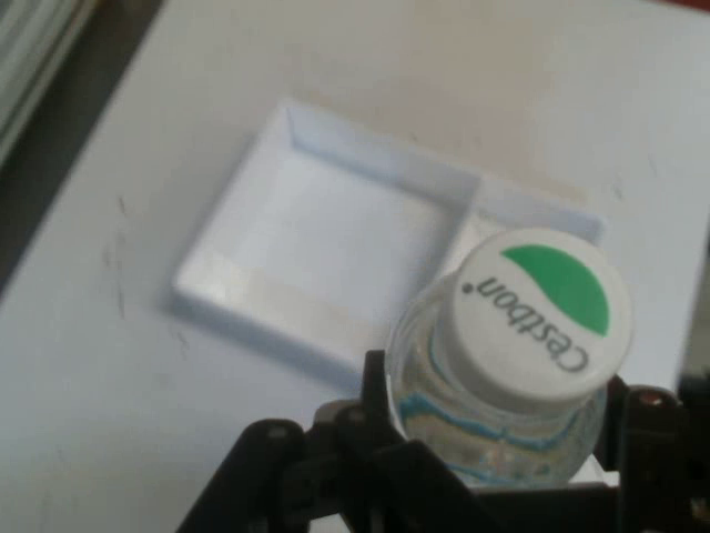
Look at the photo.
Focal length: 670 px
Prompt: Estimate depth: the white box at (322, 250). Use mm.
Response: 637mm.

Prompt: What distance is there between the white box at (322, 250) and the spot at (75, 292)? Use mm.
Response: 226mm.

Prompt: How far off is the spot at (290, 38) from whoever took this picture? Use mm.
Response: 726mm.

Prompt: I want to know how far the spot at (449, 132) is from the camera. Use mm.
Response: 685mm.

